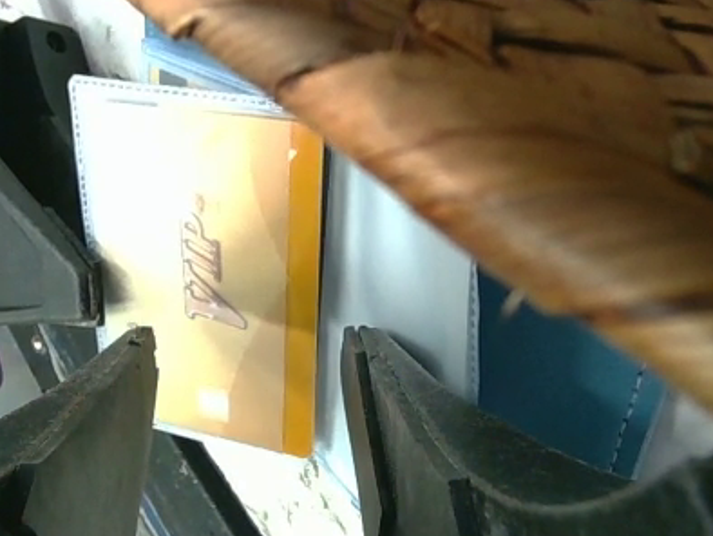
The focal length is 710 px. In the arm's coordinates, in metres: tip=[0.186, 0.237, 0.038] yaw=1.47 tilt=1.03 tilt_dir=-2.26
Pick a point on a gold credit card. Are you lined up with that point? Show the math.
Gold credit card: at (199, 185)
Going straight down, the gripper lands at: (316, 323)
Offset right in the picture ≈ -0.024 m
Offset up in the picture ≈ 0.029 m
Picture right, in the arm's axes = (cos(yaw), sin(yaw)) = (cos(1.47), sin(1.47)) = (0.101, 0.995)
Picture up, in the arm's axes = (-sin(yaw), cos(yaw)) = (-0.995, 0.101)
Move = offset right × picture right + offset up × picture up = -0.024 × (0.101, 0.995) + 0.029 × (-0.995, 0.101) = (-0.031, -0.021) m
Goal = tip + move = (0.186, 0.237) + (-0.031, -0.021) = (0.155, 0.216) m
Length of the move = √((-0.031)² + (-0.021)²) = 0.037 m
Lined up (within 0.02 m)? 0.037 ≥ 0.02, so no
